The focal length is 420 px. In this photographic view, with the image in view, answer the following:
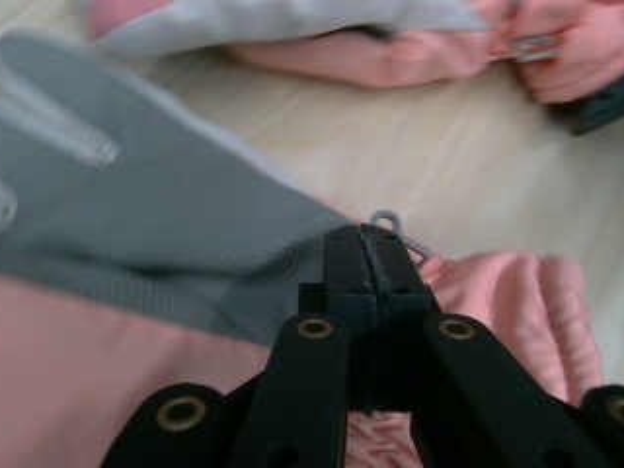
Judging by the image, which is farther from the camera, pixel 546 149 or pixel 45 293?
pixel 546 149

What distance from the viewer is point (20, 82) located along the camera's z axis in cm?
13.3

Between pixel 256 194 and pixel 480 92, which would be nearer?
pixel 256 194

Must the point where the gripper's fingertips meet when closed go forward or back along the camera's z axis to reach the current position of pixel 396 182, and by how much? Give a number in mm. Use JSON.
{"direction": "forward", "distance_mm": 42}

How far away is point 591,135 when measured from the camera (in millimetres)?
174

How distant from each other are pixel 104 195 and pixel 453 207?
0.118m

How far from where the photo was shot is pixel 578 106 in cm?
17.6

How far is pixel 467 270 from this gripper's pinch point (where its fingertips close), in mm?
38

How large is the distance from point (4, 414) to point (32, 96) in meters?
0.094

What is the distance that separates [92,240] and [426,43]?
118mm

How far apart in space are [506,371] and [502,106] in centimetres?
14.2

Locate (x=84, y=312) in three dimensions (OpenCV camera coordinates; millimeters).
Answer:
(-60, 21, 113)

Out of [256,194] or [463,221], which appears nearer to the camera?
[256,194]

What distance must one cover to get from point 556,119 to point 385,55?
87mm

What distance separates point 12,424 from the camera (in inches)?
4.66

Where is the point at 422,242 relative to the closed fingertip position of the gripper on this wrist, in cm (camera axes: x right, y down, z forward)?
(2.7, -0.4, 3.7)

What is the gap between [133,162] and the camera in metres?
0.132

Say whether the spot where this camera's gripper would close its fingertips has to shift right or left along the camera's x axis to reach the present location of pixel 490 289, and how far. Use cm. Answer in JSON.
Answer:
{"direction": "right", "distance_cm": 4.0}

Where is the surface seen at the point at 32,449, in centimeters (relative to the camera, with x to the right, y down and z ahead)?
(-7.7, 5.9, 11.7)

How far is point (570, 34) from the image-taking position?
0.143 m

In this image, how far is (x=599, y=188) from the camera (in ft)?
0.550

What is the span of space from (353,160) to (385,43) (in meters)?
0.040

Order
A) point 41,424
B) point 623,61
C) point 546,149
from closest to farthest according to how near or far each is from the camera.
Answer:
point 41,424, point 623,61, point 546,149

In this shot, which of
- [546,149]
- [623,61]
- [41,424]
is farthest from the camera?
[546,149]

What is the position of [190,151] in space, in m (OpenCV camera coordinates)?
(-0.039, -0.027, 0.138)

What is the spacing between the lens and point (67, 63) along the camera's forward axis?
0.138 meters

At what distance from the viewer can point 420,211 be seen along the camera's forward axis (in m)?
0.154
